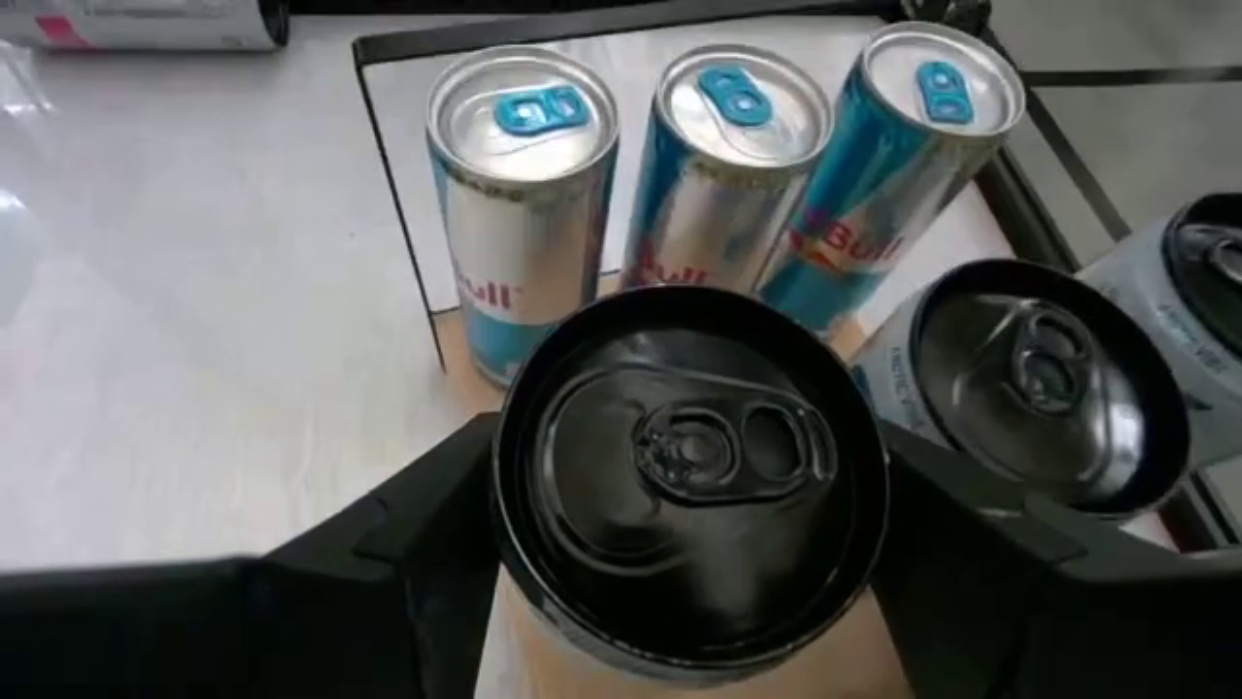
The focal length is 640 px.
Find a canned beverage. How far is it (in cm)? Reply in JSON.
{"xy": [524, 107], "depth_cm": 17.0}
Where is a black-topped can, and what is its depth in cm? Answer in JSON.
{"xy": [691, 472], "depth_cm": 8.8}
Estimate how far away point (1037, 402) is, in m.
0.12
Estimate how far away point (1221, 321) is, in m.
0.13
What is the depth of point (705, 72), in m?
0.18
